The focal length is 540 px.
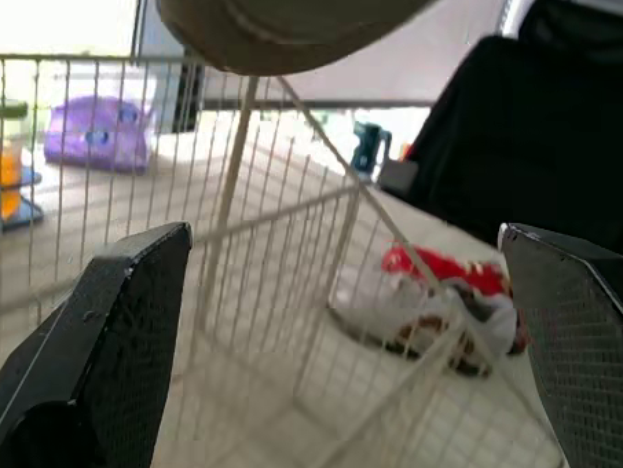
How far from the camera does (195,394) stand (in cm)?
37.5

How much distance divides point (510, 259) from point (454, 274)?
1.477 ft

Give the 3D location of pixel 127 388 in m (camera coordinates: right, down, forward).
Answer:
(-0.024, 0.020, 0.070)

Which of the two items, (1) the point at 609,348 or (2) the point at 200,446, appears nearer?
(1) the point at 609,348

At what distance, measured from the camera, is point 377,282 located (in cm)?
49.7

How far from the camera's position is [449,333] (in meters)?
0.28

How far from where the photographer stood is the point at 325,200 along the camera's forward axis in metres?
0.30

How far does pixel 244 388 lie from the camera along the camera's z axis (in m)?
0.39

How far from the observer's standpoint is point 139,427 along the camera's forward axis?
0.244ft

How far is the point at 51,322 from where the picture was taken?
0.07 meters

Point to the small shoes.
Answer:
(431, 303)

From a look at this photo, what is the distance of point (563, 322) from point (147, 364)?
6.1cm

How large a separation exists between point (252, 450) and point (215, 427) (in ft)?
0.10

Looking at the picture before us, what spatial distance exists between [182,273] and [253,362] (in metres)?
0.31

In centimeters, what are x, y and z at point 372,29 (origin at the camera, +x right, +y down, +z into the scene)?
(2.3, -7.6, 19.9)

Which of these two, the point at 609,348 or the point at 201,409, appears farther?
the point at 201,409

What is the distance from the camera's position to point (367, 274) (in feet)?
1.68
